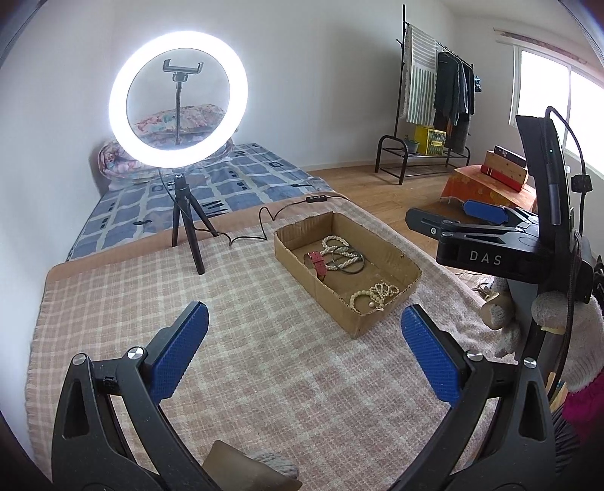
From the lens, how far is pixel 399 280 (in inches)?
16.84

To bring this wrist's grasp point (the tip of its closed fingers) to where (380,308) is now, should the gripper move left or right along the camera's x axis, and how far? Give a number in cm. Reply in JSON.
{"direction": "right", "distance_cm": 11.0}

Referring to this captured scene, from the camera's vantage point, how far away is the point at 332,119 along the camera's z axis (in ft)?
6.00

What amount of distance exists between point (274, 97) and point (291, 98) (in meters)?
0.14

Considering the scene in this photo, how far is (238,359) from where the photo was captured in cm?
29.7

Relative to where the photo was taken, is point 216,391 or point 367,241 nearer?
point 216,391

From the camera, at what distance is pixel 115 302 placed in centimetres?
34.7

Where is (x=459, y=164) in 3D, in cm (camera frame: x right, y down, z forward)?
(218.0, -101.8, 259.9)

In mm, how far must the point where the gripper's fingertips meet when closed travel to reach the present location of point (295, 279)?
318

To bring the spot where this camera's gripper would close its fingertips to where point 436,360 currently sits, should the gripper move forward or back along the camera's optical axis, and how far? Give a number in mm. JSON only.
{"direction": "back", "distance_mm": 57}

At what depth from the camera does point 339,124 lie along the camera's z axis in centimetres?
188.1

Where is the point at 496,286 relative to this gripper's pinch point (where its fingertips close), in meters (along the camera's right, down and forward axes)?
(0.168, 0.008, 0.017)

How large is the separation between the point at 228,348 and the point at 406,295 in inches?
11.80

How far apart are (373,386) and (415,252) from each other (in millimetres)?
337

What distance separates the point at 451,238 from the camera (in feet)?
0.38

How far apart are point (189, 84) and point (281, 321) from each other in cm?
45.6

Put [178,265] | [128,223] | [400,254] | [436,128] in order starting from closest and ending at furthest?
[400,254] → [178,265] → [128,223] → [436,128]

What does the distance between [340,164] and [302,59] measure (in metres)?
1.04

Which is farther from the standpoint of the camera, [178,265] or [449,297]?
[178,265]

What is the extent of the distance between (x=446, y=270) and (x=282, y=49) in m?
1.77

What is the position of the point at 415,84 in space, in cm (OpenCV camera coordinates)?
(97.6, -132.9, 152.0)

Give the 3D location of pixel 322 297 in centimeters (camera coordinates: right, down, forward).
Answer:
(3.2, 9.6, 37.1)

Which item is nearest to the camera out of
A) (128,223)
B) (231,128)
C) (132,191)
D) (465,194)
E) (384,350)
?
(384,350)

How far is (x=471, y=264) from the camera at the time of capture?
0.359 feet

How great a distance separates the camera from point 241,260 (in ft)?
1.60

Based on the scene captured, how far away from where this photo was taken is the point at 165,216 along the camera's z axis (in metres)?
0.66

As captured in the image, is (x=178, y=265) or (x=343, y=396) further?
(x=178, y=265)
